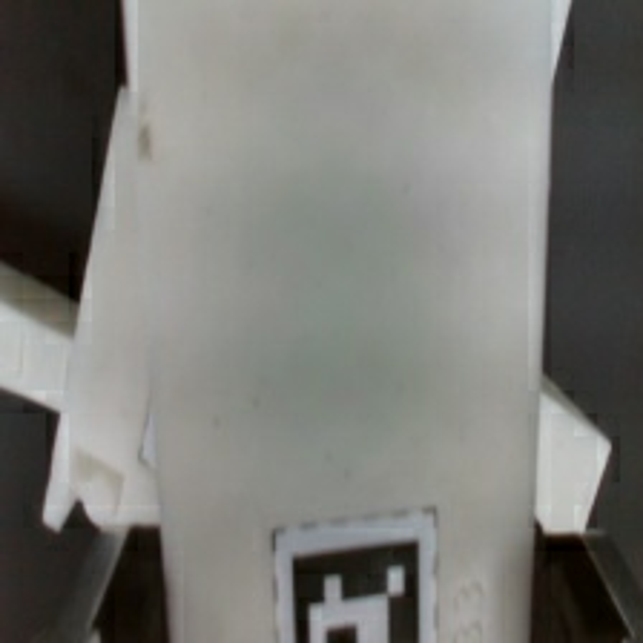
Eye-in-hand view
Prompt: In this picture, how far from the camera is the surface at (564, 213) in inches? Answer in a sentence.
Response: The depth of the surface at (564, 213) is 9.4 in.

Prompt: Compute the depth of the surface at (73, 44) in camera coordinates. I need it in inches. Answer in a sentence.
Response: From the viewpoint of this photo, the surface at (73, 44) is 8.4 in away.

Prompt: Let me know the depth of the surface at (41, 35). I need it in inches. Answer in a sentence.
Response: The surface at (41, 35) lies at roughly 8.3 in from the camera.

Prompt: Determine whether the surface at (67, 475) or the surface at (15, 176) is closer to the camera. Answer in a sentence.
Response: Out of the surface at (67, 475) and the surface at (15, 176), closest to the camera is the surface at (67, 475).

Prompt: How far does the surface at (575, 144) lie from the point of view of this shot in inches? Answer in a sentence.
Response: The estimated depth of the surface at (575, 144) from the camera is 9.2 in.

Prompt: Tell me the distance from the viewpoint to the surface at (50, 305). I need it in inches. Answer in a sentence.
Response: From the look of it, the surface at (50, 305) is 8.4 in from the camera.

